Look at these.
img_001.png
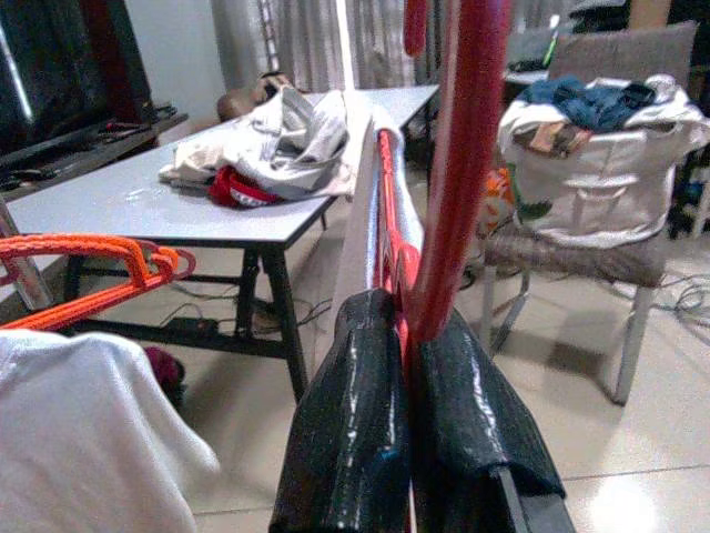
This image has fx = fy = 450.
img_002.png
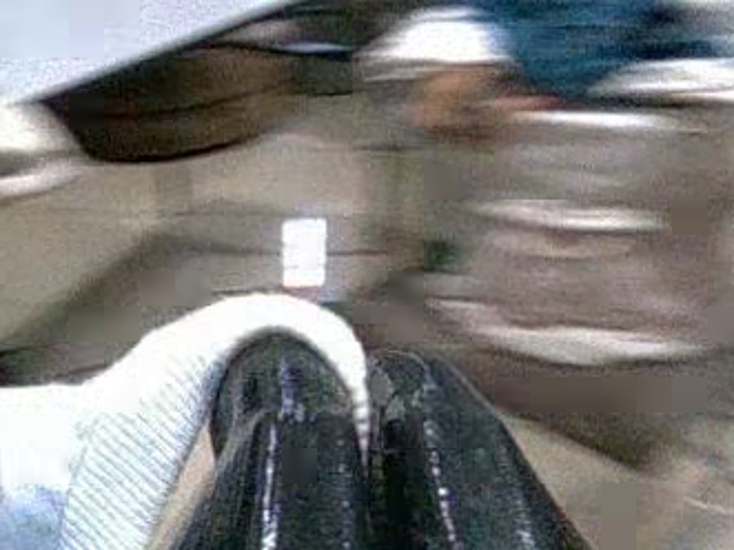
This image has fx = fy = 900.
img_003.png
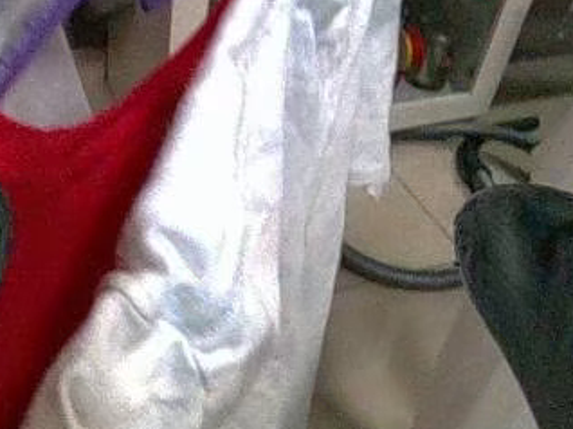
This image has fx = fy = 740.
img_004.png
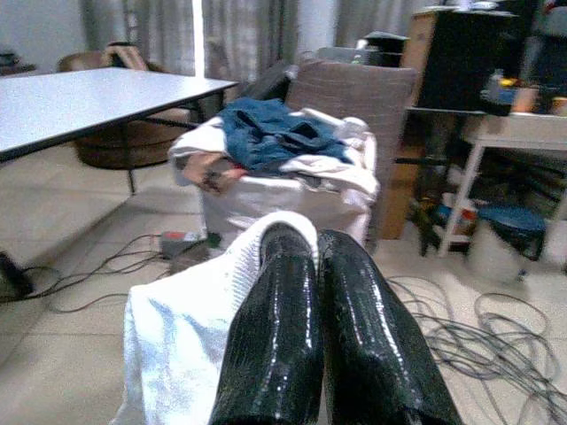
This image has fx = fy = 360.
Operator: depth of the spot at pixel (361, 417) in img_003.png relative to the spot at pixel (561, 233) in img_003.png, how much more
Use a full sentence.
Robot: The range offset of the spot at pixel (361, 417) in img_003.png beyond the spot at pixel (561, 233) in img_003.png is 89.2 centimetres.
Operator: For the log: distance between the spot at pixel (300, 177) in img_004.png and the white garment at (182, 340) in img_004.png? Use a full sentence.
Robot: The 3D distance between the spot at pixel (300, 177) in img_004.png and the white garment at (182, 340) in img_004.png comes to 54.2 centimetres.
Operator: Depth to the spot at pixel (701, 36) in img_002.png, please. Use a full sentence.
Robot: The photo places the spot at pixel (701, 36) in img_002.png at a depth of 81.5 centimetres.
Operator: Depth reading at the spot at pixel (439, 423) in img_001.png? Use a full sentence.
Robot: The z-distance from the camera to the spot at pixel (439, 423) in img_001.png is 5.9 centimetres.
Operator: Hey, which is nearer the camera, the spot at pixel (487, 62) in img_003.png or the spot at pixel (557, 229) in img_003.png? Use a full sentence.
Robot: Between the spot at pixel (557, 229) in img_003.png and the spot at pixel (487, 62) in img_003.png, the nearer to the camera turns out to be the spot at pixel (557, 229) in img_003.png.
